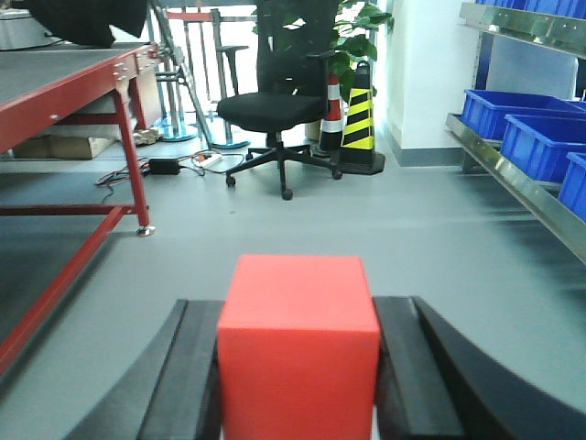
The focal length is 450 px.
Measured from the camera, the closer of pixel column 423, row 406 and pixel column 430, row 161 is pixel column 423, row 406.
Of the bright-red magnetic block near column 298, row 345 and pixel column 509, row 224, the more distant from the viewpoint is pixel column 509, row 224.
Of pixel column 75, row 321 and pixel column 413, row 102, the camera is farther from pixel column 413, row 102.
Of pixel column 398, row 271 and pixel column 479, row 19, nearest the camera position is pixel column 398, row 271.
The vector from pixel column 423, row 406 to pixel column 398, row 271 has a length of 1.74m.
